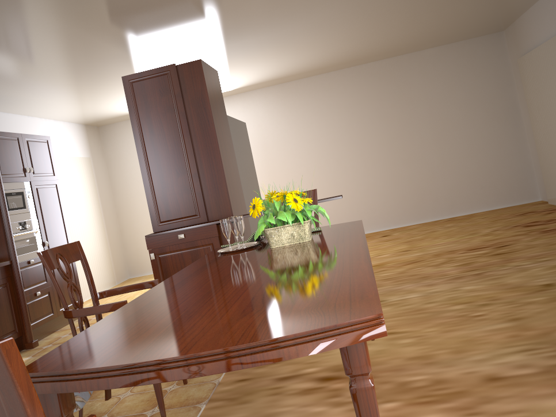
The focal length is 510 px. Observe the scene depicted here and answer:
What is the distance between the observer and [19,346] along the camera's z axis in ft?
15.2

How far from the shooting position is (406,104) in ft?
24.0

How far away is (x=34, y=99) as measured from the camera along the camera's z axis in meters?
5.51

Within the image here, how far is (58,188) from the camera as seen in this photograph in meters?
5.60

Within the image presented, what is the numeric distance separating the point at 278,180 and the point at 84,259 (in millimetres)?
5415

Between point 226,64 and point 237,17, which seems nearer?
point 237,17

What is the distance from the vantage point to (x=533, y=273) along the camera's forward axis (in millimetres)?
3712

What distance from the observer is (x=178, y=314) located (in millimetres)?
1249

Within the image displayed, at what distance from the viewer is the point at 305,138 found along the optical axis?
298 inches

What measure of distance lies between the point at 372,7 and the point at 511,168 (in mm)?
3751

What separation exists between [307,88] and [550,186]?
140 inches

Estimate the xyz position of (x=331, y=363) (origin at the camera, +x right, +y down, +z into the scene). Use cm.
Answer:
(29, 84, 283)

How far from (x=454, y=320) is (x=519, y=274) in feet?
3.25

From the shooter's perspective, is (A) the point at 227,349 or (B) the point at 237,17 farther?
(B) the point at 237,17

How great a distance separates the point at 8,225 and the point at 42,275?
2.30 ft

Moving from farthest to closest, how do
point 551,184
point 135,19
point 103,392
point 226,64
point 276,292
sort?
point 551,184
point 226,64
point 135,19
point 103,392
point 276,292

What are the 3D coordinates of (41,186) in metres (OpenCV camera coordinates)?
(-2.48, -0.23, 5.32)

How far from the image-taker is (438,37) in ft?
21.6

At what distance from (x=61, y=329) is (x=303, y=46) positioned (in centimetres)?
393

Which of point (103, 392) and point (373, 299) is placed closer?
point (373, 299)

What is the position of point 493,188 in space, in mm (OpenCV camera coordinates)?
(3073, -282, 7263)

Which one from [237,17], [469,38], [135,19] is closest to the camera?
[135,19]

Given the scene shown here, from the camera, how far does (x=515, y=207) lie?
6972 mm
